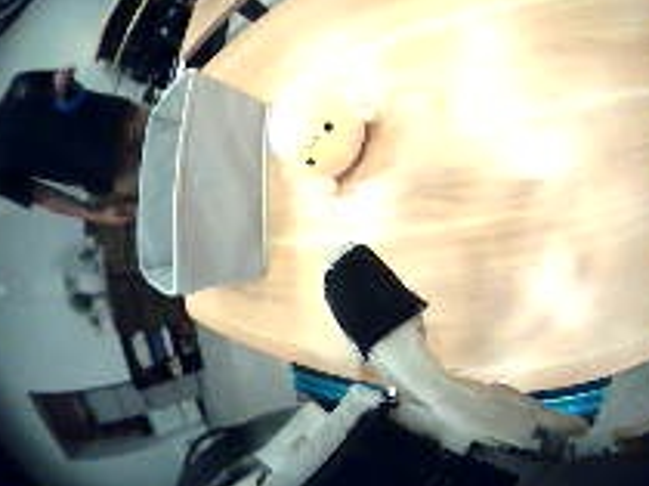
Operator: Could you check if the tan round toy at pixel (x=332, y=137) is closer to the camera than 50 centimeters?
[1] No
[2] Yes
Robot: 2
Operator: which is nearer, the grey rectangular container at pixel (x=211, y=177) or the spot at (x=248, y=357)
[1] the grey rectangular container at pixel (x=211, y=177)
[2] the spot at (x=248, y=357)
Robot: 1
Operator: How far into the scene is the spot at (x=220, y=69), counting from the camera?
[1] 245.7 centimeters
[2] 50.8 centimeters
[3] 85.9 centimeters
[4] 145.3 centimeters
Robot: 2
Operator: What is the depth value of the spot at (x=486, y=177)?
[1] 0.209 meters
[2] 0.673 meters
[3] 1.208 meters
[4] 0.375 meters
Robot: 1
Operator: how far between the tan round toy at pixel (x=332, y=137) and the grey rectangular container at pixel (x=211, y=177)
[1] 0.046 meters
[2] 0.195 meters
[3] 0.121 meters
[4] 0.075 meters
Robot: 2
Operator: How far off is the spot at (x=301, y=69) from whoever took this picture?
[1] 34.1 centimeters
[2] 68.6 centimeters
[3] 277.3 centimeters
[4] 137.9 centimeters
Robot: 1
